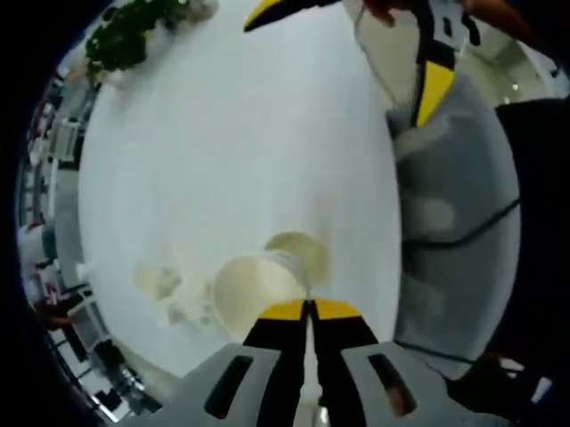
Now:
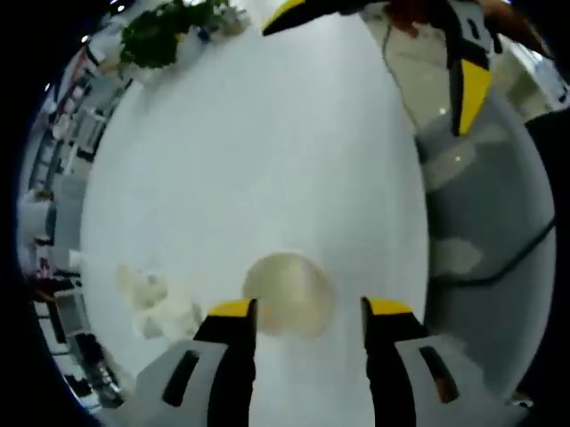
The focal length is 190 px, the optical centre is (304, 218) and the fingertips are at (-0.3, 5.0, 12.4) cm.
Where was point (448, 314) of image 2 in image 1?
[424, 269]
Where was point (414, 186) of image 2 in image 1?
[386, 162]
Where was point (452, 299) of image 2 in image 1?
[425, 258]
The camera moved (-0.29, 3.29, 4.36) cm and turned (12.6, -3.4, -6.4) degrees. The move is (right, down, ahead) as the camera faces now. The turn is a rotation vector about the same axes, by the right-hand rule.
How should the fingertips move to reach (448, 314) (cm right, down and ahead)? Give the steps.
Match in image 1: (424, 269)
Lens distortion: too large to triangulate
Estimated depth ~ 18.5 cm
Right of the camera ~ 20.5 cm
Down from the camera ~ 13.6 cm
Offset = (right, down, depth) - fingertips = (20.5, 13.6, 18.5) - (-0.3, 5.0, 12.4) = (20.8, 8.6, 6.1) cm
Between the fingers? no
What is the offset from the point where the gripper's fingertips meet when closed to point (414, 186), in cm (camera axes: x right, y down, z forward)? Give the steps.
Match in image 1: (386, 162)
Lens distortion: significant, but it mostly cancels in the depth
With the camera's turn undone = (386, 162) rotated by (-12.6, 3.4, 6.4) degrees = (400, 214)
Parallax in y = 214 - 186 = 28 px
Pixels from centre = 214 - 218 = -4 px
Depth = (focal length * move down - pixels from centre * move ahead) / parallax = (190 * 3.29 - (-4) * 4.36) / 28 = (625.1 - (-17.44)) / 28 = 642.54 / 28 = 22.9 cm
Right of the camera ~ 15.3 cm
Down from the camera ~ -4.5 cm
Offset = (right, down, depth) - fingertips = (15.3, -4.5, 22.9) - (-0.3, 5.0, 12.4) = (15.6, -9.5, 10.5) cm
Between the fingers? no
